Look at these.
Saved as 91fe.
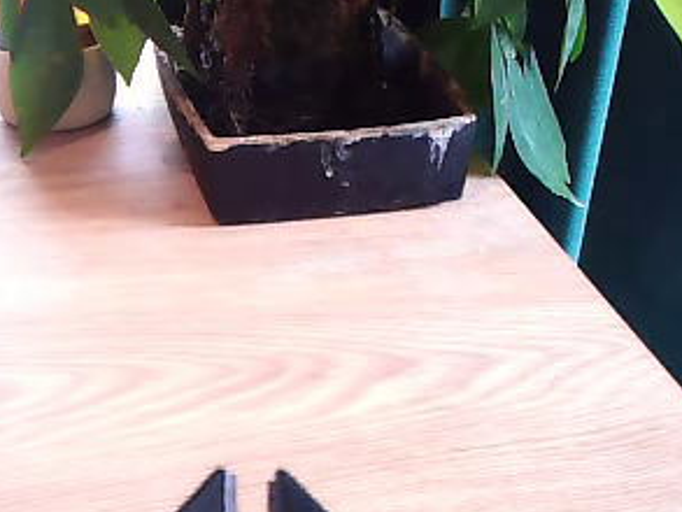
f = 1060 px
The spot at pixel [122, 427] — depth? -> 337 mm
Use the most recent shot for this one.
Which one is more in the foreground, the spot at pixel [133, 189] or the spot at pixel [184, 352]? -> the spot at pixel [184, 352]
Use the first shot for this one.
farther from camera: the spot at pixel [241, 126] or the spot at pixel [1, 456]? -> the spot at pixel [241, 126]
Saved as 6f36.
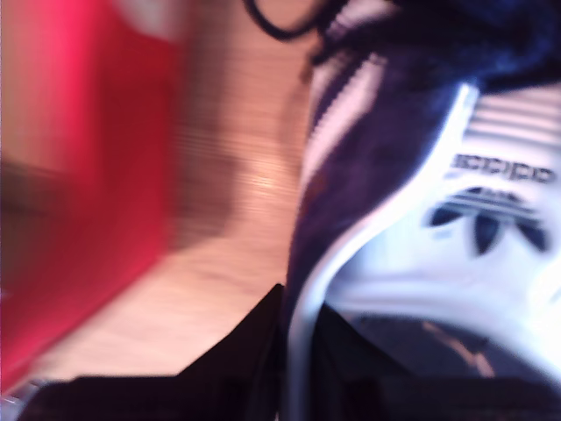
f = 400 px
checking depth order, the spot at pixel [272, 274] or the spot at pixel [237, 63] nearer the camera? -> the spot at pixel [237, 63]
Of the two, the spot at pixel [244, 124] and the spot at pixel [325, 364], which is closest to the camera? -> the spot at pixel [325, 364]
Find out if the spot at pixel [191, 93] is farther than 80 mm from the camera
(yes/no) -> yes
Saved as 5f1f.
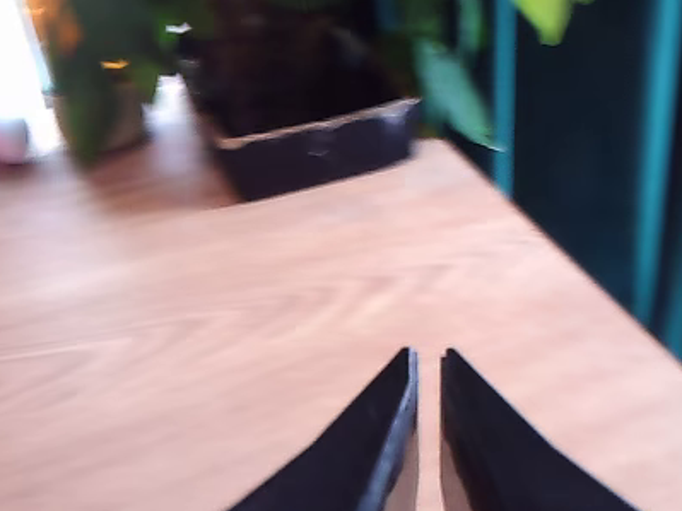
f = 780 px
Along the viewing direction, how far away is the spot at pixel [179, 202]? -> 471 mm
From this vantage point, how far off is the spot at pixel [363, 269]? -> 392 mm
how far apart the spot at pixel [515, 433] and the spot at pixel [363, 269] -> 294 mm
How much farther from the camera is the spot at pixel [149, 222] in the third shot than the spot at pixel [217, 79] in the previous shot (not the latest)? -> 273 mm
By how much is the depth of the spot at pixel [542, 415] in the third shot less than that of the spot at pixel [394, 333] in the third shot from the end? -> 91 mm
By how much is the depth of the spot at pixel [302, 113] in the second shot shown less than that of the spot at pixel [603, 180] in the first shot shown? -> 532 mm
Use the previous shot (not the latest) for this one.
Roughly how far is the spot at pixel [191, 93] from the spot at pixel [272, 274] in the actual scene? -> 96 mm
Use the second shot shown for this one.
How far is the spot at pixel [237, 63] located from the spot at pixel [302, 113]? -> 36 mm
